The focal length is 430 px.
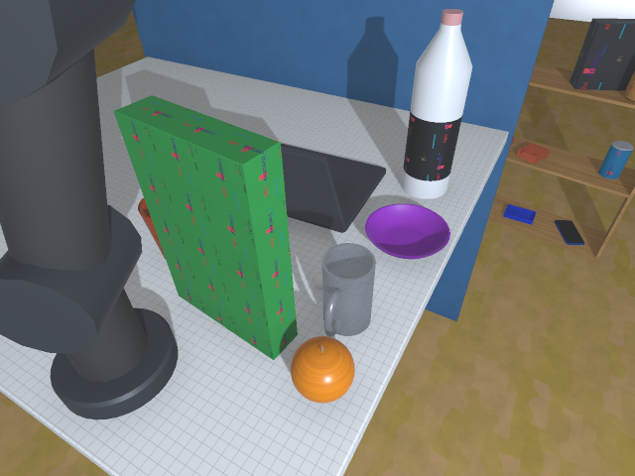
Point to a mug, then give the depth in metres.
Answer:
(347,291), 0.525 metres

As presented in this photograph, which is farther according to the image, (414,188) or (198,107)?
(198,107)

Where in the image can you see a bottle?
(437, 110)

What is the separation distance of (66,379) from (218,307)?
19.0 cm

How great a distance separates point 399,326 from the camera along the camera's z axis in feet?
1.951

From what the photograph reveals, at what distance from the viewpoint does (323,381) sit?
0.472 meters

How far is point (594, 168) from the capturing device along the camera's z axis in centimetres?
159.4

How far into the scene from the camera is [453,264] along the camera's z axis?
131.8 centimetres

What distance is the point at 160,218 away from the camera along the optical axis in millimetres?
532

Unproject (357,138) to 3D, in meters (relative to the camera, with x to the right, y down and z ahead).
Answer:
(0.092, -0.229, 0.997)

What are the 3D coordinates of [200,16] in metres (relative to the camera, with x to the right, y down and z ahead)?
(-0.335, -0.638, 1.247)

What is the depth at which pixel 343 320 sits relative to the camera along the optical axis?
564mm

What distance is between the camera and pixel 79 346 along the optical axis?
42.5 centimetres

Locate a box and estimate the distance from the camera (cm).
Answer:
(217, 216), 44.1 cm

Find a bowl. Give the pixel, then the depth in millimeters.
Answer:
(407, 231), 739 millimeters

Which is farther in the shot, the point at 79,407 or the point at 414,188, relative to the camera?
the point at 414,188

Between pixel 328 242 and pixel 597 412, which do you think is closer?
pixel 328 242

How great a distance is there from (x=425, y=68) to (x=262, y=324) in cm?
46.2

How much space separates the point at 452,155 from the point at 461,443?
807mm

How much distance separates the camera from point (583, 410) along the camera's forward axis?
3.993ft

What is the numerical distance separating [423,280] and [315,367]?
0.845ft
